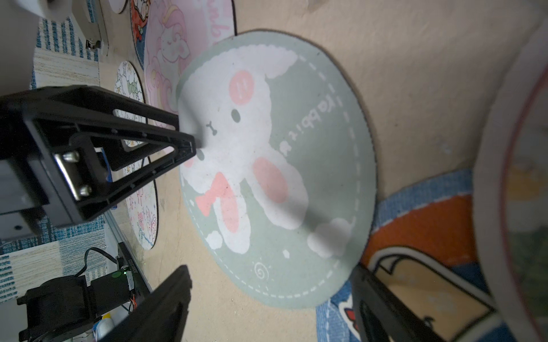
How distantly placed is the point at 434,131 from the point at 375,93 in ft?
0.089

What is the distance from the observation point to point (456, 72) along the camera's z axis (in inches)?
2.68

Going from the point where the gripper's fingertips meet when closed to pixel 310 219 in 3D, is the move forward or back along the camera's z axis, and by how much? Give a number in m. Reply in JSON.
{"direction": "forward", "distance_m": 0.018}

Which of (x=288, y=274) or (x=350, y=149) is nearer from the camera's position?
(x=350, y=149)

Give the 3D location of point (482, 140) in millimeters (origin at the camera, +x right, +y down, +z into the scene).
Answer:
(72, -9, 65)

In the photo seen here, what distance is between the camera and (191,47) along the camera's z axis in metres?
0.177

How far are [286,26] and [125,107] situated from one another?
0.148 metres

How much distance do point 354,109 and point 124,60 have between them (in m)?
0.384

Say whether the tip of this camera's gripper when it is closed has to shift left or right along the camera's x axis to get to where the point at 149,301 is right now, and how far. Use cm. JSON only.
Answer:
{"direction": "left", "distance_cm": 4.6}

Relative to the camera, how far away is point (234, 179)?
0.155 meters

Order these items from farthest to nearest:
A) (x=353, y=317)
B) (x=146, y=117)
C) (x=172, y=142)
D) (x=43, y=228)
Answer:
(x=43, y=228), (x=146, y=117), (x=172, y=142), (x=353, y=317)

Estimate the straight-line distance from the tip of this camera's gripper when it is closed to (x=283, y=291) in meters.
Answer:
0.047

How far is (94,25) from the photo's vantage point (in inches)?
14.53

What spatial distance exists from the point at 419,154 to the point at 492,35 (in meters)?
0.040

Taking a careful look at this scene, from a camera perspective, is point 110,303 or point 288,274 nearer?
point 288,274

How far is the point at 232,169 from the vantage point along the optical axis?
15.6cm

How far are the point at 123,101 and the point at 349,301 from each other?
215 mm

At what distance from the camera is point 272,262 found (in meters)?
0.137

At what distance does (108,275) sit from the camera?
384mm

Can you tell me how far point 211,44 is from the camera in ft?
0.515

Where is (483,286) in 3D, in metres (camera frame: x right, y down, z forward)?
(0.076, 0.039, 0.069)

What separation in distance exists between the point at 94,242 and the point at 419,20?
87.6cm

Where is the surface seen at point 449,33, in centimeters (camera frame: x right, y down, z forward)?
(6.4, -4.5, 6.8)

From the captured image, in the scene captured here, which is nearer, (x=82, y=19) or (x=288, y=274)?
(x=288, y=274)

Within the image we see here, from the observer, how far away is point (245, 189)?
148 millimetres

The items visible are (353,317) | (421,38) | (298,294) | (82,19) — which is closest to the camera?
(421,38)

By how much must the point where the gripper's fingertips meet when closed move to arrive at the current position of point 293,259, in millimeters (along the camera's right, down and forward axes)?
(14, 4, 29)
